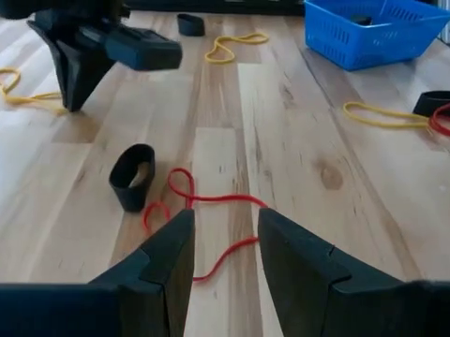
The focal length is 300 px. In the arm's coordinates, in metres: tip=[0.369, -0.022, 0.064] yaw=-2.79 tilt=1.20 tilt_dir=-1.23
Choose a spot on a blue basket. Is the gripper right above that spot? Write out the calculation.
Blue basket: pixel (360, 47)
Spot straight below the gripper: (220, 314)
Error right in the picture ≈ 0.173 m
Error up in the picture ≈ 0.285 m
Picture right, in the arm's axes = (cos(yaw), sin(yaw)) = (cos(-2.79), sin(-2.79)) = (-0.939, -0.344)
Picture up, in the arm's axes = (-sin(yaw), cos(yaw)) = (0.344, -0.939)
Move = error right · picture right + error up · picture up = 0.173 · (-0.939, -0.344) + 0.285 · (0.344, -0.939) = (-0.064, -0.327) m
Goal = tip + move = (0.369, -0.022) + (-0.064, -0.327) = (0.305, -0.349) m
Length of the move = √((-0.064)² + (-0.327)²) = 0.333 m
Lined up (within 0.02 m)? 0.333 ≥ 0.02, so no
